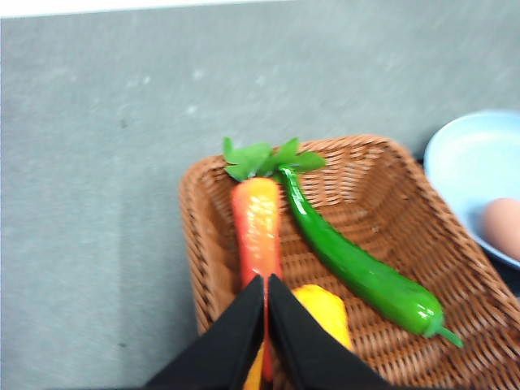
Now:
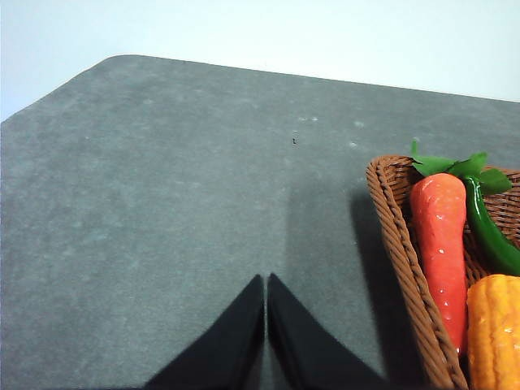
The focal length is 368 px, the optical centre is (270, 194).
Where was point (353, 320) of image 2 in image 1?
hidden
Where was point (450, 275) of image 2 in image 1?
hidden
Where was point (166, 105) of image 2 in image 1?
out of view
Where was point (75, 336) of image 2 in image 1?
out of view
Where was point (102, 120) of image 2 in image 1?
out of view
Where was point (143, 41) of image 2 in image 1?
out of view
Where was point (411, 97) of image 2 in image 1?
[257, 15]
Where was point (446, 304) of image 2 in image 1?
hidden
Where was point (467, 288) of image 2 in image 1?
hidden
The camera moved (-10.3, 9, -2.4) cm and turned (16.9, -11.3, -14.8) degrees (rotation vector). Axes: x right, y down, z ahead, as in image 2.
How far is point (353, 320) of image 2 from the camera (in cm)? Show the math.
In image 1: hidden, so can't triangulate
Depth ≈ 26.0 cm
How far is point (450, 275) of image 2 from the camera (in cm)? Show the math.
In image 1: hidden, so can't triangulate
Depth ≈ 24.3 cm
